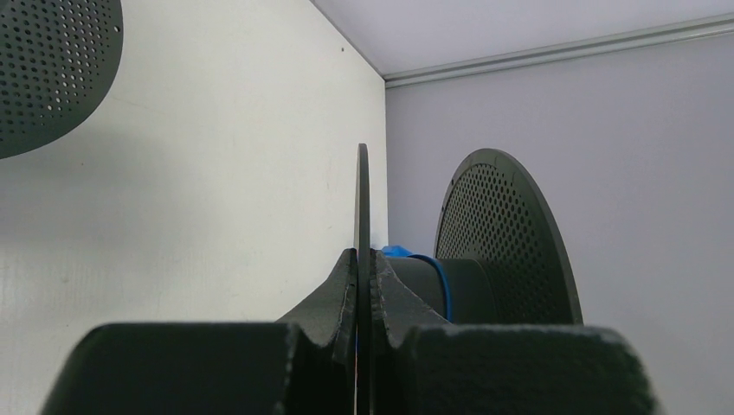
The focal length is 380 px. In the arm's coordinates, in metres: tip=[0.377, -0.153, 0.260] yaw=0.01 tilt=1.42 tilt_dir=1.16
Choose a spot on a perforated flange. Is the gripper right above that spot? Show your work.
Perforated flange: pixel (60, 34)
Spot straight below the gripper: (11, 273)
Error right in the image: about -0.039 m (measured parallel to the ground, though from here the point appears right of the landing spot)
Error up in the image: about 0.123 m
Image right, in the arm's axes = (cos(yaw), sin(yaw)) = (cos(0.01), sin(0.01)) = (1.000, 0.010)
Image up, in the arm's axes = (-sin(yaw), cos(yaw)) = (-0.010, 1.000)
Move = error right * image right + error up * image up = -0.039 * (1.000, 0.010) + 0.123 * (-0.010, 1.000) = (-0.040, 0.123) m
Target = tip + move = (0.377, -0.153) + (-0.040, 0.123) = (0.337, -0.030) m
Distance to move = sqrt((-0.040)^2 + 0.123^2) = 0.129 m
Lined up (within 0.02 m)? 0.129 >= 0.02, so no
